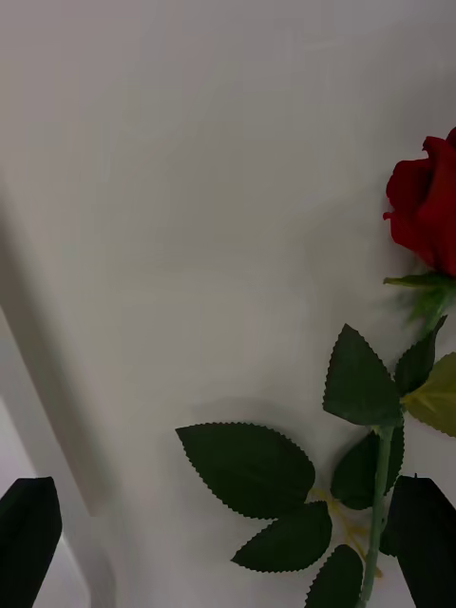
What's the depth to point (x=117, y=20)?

18cm

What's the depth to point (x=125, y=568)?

22cm

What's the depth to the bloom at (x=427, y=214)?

15cm

